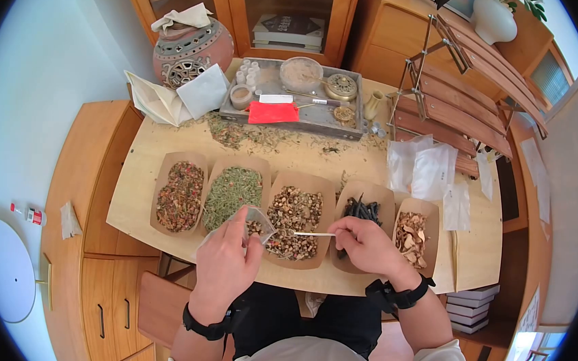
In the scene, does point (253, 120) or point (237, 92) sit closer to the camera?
point (253, 120)

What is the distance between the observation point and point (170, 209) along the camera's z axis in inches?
14.41

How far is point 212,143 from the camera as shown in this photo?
43.3 cm

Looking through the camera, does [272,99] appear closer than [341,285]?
No

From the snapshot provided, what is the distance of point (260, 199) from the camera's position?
39.1cm

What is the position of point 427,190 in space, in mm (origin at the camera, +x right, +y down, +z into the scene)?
(297, 24, 382)

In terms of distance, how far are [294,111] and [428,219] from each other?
375 millimetres

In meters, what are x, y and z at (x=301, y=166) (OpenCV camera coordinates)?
(0.025, -0.029, 0.425)

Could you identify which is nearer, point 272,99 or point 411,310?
point 411,310

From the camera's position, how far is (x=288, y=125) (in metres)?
0.433

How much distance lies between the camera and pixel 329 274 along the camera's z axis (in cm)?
36.8

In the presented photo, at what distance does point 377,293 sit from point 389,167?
0.816 feet

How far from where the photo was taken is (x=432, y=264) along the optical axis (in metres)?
0.337

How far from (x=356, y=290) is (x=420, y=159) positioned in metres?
0.292

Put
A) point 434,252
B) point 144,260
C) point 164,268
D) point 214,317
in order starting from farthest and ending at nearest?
1. point 164,268
2. point 144,260
3. point 434,252
4. point 214,317

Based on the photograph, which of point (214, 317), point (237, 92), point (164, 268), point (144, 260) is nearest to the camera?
point (214, 317)

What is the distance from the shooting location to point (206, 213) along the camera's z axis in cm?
36.3

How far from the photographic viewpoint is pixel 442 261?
14.22 inches

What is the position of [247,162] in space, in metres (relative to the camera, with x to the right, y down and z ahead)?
(-0.084, -0.037, 0.417)

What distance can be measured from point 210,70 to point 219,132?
142 millimetres

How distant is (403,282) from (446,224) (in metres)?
0.215

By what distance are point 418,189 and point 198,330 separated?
0.467m

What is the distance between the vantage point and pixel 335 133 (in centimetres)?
42.9
